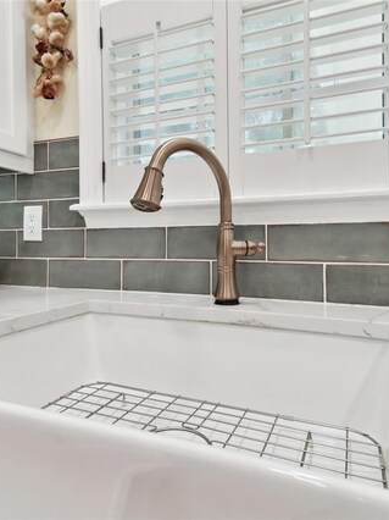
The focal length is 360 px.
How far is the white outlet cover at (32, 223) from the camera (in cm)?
127.6
